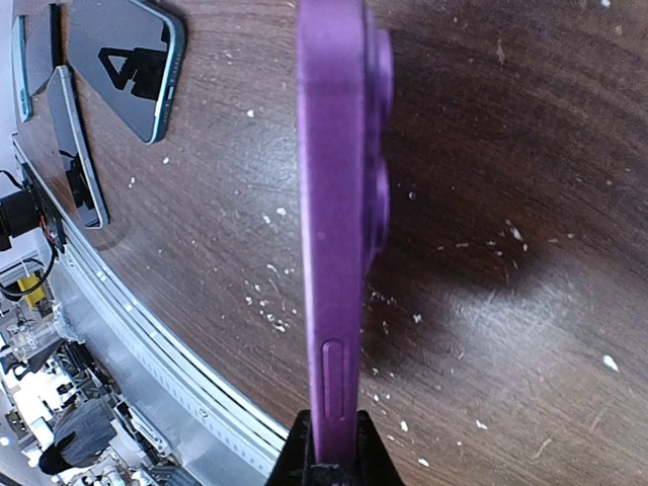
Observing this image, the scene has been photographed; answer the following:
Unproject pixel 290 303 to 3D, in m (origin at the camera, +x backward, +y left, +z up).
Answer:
(-0.159, 0.018, -0.029)

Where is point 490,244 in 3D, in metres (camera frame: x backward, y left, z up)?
(-0.099, -0.050, -0.001)

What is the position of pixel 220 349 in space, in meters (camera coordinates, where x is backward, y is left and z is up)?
(-0.221, 0.075, -0.075)

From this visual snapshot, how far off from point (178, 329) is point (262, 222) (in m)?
0.156

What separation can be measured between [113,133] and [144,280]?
0.391 ft

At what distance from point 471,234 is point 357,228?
2.73 inches

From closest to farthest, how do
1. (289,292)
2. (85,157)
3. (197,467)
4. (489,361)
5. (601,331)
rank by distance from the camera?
(601,331)
(489,361)
(289,292)
(85,157)
(197,467)

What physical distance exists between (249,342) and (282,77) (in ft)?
0.483

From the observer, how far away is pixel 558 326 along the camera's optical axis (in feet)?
0.310

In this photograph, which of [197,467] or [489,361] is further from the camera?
[197,467]

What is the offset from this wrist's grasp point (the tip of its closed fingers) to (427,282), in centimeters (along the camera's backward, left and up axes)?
(-2.4, -3.3, 4.0)

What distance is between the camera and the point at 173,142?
0.161 metres

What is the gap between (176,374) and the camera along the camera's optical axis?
29.5 cm

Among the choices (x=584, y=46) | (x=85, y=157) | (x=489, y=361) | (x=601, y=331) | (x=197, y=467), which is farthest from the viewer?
(x=197, y=467)

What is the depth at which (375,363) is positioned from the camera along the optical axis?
0.477ft

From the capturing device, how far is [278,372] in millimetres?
191

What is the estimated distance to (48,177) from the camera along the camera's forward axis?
339 millimetres

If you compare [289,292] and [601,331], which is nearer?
[601,331]

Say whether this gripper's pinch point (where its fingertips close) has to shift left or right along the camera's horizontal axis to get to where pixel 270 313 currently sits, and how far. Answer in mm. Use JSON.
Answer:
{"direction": "left", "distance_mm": 31}

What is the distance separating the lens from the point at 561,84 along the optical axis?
70 millimetres

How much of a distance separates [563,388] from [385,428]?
0.314 feet

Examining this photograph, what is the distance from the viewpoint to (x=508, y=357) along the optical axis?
4.30 inches

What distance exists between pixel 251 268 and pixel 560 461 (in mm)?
178

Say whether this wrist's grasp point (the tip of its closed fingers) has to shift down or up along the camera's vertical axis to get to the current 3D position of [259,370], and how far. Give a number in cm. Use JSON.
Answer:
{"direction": "down", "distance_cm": 2.7}

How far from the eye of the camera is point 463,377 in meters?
0.123

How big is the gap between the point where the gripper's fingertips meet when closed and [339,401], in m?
0.043
